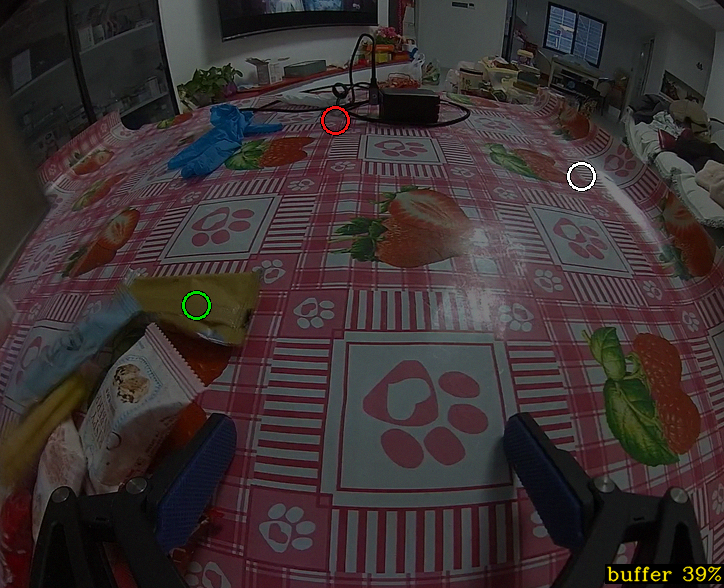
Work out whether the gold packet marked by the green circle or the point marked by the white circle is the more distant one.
point marked by the white circle
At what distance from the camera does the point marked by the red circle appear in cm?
33.3
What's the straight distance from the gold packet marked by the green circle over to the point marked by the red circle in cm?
29.3
